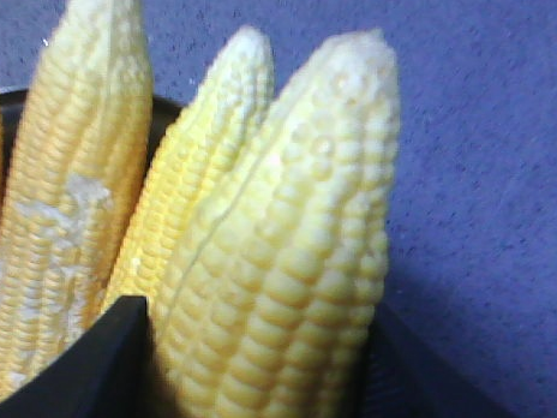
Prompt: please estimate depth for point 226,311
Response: around 98 mm

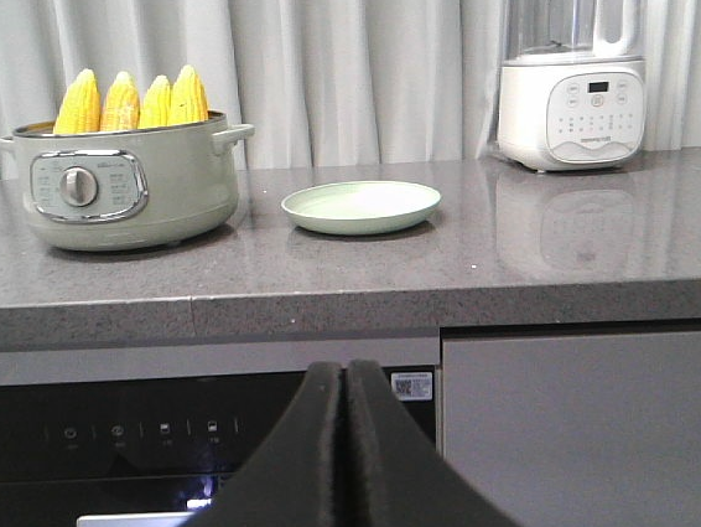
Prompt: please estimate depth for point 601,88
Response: around 901 mm

